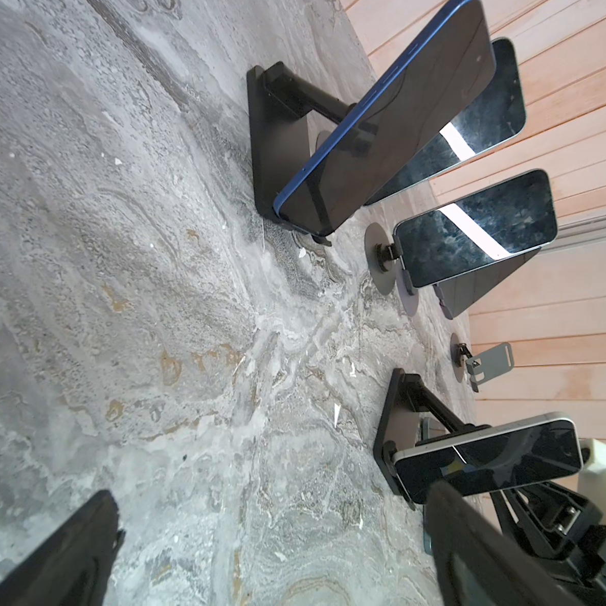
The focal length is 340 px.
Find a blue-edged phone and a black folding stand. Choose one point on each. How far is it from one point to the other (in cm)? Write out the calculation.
Blue-edged phone: pixel (440, 74), depth ≈ 19.5 cm
Black folding stand: pixel (283, 97), depth ≈ 28.2 cm
Difference across the image ≈ 9.4 cm
Depth difference = 28.2 - 19.5 = 8.7 cm
Distance = √(difference across the image² + depth difference²) = √(9.4² + 8.7²) = 12.8 cm
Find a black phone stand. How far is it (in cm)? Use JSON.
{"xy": [402, 430], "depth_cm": 37.5}
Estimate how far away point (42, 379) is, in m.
0.137
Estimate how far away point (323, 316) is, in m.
0.303
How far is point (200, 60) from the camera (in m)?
0.232
